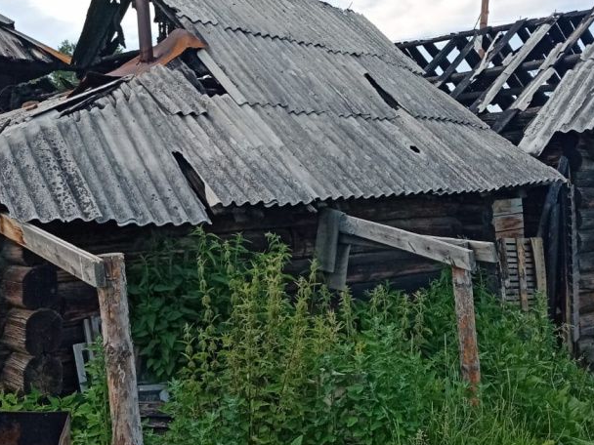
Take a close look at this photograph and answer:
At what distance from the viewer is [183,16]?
884cm

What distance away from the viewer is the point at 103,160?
5.87 meters

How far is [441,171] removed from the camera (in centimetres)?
849

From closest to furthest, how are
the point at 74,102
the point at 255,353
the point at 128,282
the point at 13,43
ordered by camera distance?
1. the point at 255,353
2. the point at 128,282
3. the point at 74,102
4. the point at 13,43

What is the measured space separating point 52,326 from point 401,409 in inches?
104

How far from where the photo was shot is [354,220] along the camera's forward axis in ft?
22.8

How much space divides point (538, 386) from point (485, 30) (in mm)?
8585

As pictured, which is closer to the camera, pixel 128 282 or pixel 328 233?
pixel 128 282

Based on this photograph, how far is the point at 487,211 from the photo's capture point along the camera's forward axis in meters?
9.46

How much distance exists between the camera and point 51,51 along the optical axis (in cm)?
1060

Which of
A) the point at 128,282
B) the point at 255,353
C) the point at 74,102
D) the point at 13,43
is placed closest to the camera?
the point at 255,353

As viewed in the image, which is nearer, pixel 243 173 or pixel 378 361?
pixel 378 361

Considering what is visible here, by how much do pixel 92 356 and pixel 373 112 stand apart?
17.3 feet

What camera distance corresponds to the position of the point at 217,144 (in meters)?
6.84

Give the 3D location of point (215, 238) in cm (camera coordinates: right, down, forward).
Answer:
(-69, 13, 605)

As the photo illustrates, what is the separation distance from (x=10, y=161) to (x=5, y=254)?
2.44 feet

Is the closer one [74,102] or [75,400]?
[75,400]

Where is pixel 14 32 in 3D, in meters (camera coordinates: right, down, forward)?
(-4.38, -2.94, 10.70)

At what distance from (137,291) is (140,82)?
2702 mm

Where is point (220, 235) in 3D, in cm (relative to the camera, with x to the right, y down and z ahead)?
(-70, 12, 652)

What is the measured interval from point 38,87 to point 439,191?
6358mm

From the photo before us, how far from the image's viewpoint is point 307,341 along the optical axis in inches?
188

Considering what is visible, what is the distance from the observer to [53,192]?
5.25 meters
